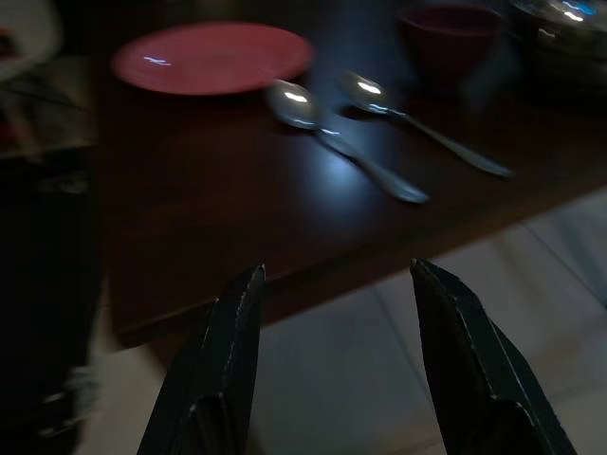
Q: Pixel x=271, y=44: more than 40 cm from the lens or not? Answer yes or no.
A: yes
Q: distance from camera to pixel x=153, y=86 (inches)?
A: Looks like 15.7 in.
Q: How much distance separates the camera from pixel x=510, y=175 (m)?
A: The depth is 0.284 m.
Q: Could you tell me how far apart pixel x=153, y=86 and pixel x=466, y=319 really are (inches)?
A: 16.1 in
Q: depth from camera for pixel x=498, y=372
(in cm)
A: Roughly 6.8 cm from the viewpoint.
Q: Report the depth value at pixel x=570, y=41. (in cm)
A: Maybe 33.8 cm.
